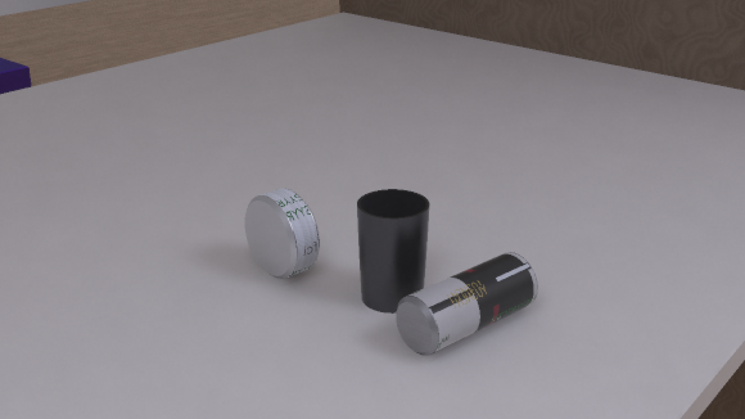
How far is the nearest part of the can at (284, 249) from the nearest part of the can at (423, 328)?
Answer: approximately 5.0 in
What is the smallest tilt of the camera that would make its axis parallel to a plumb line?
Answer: approximately 65 degrees
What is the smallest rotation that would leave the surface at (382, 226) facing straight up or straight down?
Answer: approximately 88 degrees
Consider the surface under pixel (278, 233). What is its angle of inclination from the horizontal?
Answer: approximately 90 degrees
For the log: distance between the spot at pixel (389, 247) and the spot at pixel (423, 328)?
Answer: approximately 3.5 in
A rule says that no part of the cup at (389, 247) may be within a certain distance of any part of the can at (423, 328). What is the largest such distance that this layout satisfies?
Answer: approximately 1.1 in
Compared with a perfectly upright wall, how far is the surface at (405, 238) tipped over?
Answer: approximately 2 degrees
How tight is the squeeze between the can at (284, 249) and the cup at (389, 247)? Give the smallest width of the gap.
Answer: approximately 1.8 in
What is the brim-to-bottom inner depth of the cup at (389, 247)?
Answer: approximately 3.7 in
